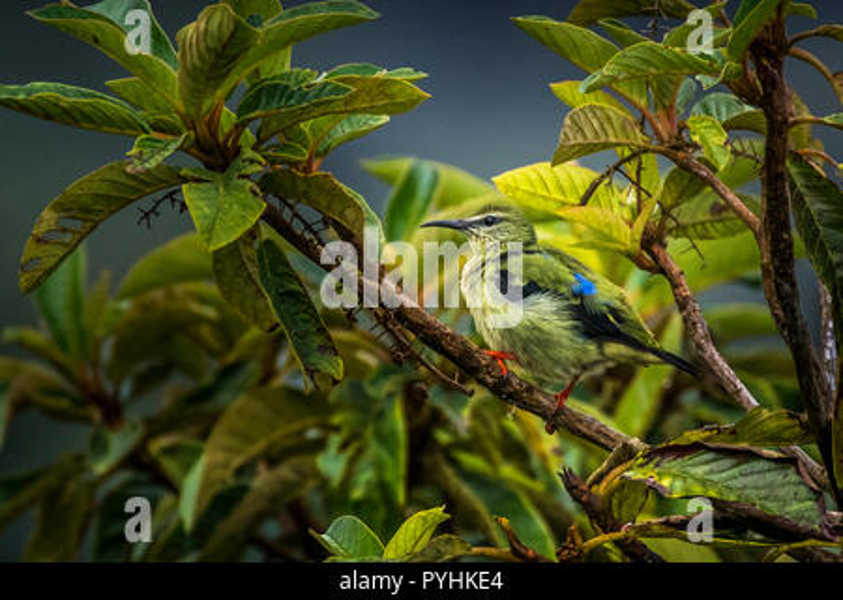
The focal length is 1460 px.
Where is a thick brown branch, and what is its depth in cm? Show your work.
Location: (465, 351)
Opposite edges: (263, 216), (641, 449)
Span in pixels = √((641 − 263)² + (449 − 216)²) = 444 px
Physical span ≈ 15.8 cm
Depth = focal length × physical span ÷ span in pixels = 1460 × 15.8 ÷ 444 = 52.0 cm
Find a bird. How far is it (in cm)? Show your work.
Location: (547, 306)
Opposite edges: (437, 220), (697, 375)
Span in pixels = √((697 − 437)² + (375 − 220)²) = 303 px
Physical span ≈ 11.7 cm
Depth = focal length × physical span ÷ span in pixels = 1460 × 11.7 ÷ 303 = 56.4 cm
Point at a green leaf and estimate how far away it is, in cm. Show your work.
Location: (729, 480)
Opposite edges: (637, 460), (815, 497)
Span in pixels = √((815 − 637)² + (497 − 460)²) = 182 px
Physical span ≈ 6.6 cm
Depth = focal length × physical span ÷ span in pixels = 1460 × 6.6 ÷ 182 = 52.9 cm
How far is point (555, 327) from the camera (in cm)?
56.1
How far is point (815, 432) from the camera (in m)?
0.515
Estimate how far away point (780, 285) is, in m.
0.505
